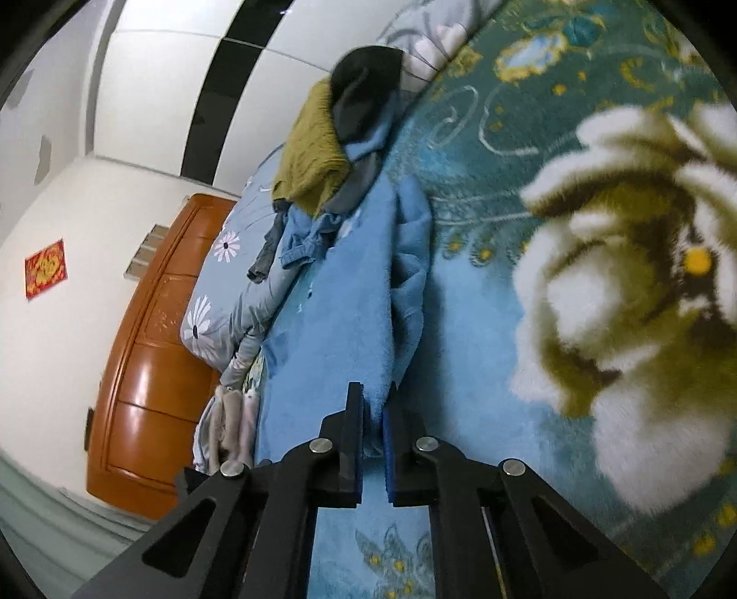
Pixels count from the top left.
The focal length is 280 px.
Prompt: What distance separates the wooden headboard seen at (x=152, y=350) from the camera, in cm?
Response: It's 88.1 cm away.

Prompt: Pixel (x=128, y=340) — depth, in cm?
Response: That's 86.0 cm.

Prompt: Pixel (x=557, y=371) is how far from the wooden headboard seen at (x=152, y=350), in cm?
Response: 124.0 cm

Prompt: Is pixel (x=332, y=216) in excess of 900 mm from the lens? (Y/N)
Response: N.

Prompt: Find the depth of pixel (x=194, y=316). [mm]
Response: Pixel (x=194, y=316) sits about 855 mm away.

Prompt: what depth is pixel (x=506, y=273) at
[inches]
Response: Approximately 4.7 in.

